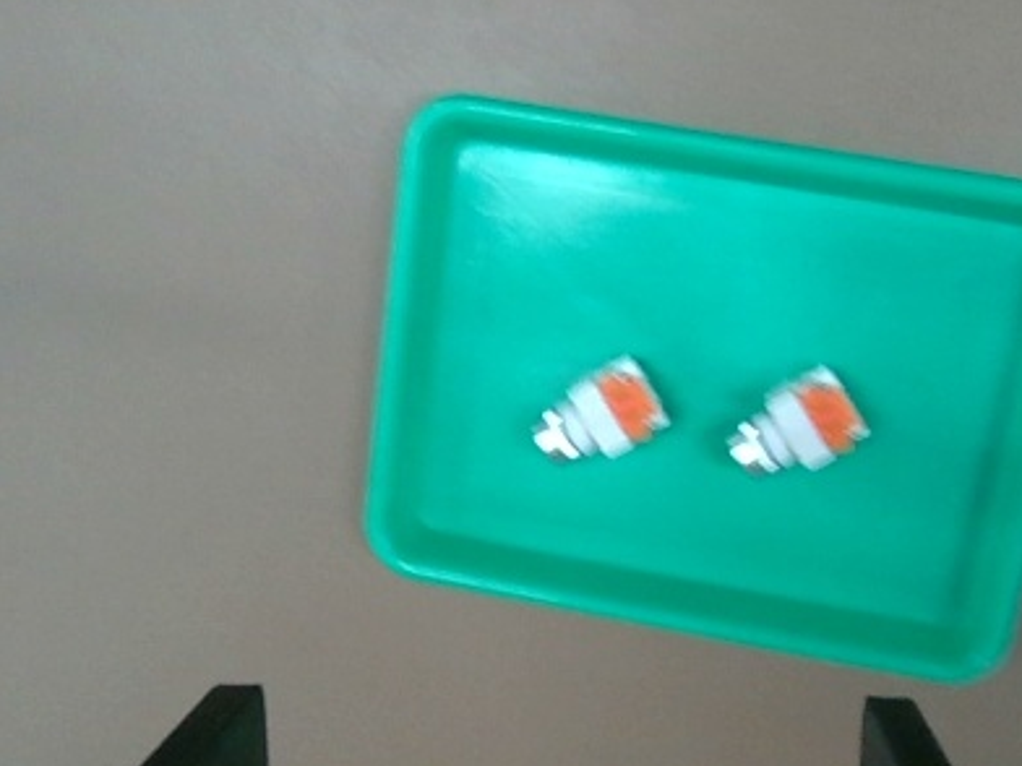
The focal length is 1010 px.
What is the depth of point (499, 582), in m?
0.539
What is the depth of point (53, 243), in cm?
54.9
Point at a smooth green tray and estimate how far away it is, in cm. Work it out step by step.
Location: (564, 243)
Opposite edges: (689, 629), (765, 145)
Apparent span = sqrt((765 - 689)**2 + (629 - 145)**2) = 490 px
Real span ~ 25.0 cm
Distance = focal length * real span / apparent span = 1010 * 25.0 / 490 = 51.5 cm
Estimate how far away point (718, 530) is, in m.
0.541
